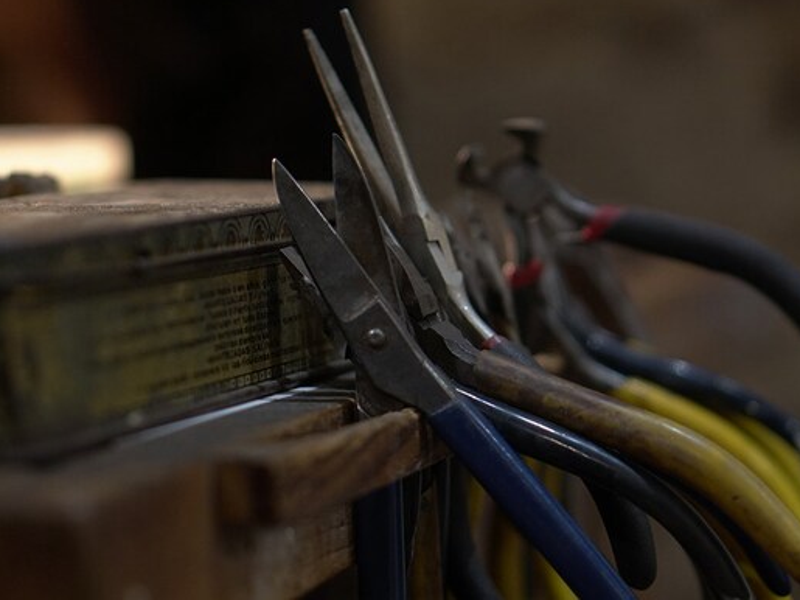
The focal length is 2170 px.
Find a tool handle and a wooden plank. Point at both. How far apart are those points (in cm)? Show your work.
Tool handle: at (715, 400), depth ≈ 58.9 cm
Wooden plank: at (322, 468), depth ≈ 43.8 cm
Gap in the image plane ≈ 9.3 cm
Depth gap = 58.9 - 43.8 = 15.1 cm
Distance = √(gap in the image plane² + depth gap²) = √(9.3² + 15.1²) = 17.7 cm
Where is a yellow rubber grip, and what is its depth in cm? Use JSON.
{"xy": [662, 457], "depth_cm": 47.7}
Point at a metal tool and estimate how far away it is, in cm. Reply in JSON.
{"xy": [654, 233], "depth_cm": 59.4}
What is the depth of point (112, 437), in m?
0.441
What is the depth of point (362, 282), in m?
0.484
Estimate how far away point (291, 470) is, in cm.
43.0
